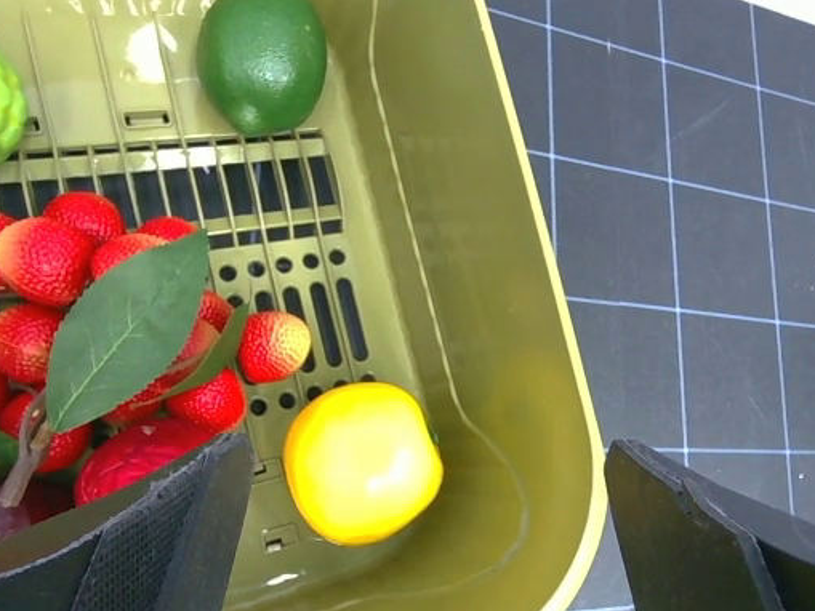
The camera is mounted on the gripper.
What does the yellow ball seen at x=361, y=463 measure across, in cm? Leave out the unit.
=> 7.0
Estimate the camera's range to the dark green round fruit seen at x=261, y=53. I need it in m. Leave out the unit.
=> 0.309
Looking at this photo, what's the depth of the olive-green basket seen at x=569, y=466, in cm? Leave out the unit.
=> 25.4
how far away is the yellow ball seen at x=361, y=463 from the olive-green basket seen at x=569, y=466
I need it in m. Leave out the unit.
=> 0.091
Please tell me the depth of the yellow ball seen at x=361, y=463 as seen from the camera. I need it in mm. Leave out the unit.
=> 281
